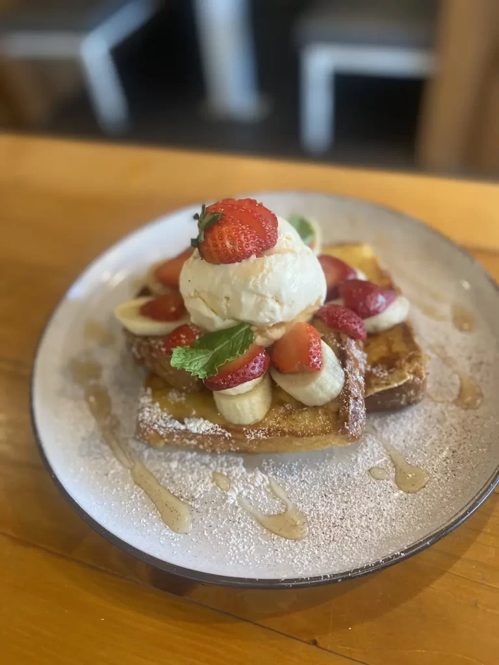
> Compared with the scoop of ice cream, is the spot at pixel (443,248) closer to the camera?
no
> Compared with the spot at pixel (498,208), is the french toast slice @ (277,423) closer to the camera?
yes
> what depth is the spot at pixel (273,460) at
380 millimetres
